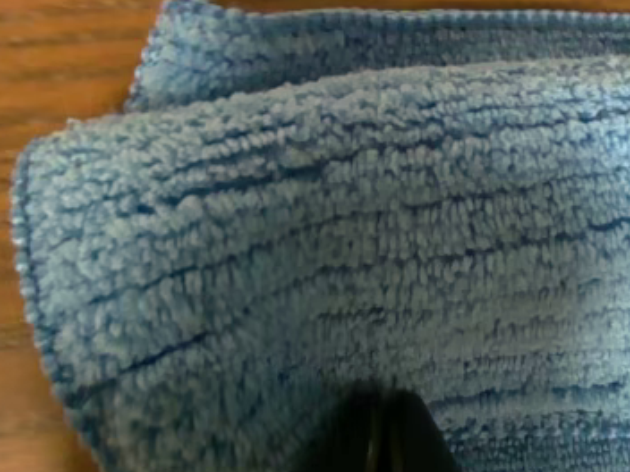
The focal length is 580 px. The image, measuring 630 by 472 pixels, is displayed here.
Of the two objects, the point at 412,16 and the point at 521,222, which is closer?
the point at 521,222

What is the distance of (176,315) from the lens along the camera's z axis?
0.237ft

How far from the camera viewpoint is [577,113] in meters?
0.080

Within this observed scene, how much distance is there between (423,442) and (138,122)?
0.180 ft

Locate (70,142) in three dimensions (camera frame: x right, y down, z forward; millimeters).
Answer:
(-30, -12, 75)

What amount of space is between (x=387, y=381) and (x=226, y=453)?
0.024m

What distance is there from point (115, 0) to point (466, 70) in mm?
61

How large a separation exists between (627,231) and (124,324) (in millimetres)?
70

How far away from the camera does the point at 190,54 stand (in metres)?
0.090

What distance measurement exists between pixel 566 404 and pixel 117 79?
90 millimetres

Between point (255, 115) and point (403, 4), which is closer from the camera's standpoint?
point (255, 115)

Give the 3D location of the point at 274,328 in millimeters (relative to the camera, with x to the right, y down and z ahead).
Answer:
(-5, 12, 77)

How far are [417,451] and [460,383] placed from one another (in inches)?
0.70

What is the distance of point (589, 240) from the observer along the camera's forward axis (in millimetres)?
81

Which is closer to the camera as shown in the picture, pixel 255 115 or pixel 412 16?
pixel 255 115

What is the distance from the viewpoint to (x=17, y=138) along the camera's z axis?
0.099m

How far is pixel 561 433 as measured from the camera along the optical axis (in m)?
0.089

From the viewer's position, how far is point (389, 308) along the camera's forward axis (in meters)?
0.081

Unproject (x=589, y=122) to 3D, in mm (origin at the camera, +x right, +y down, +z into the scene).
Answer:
(40, -16, 80)

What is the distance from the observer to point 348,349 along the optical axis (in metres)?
0.082

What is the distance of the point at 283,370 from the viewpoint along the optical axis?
79 millimetres
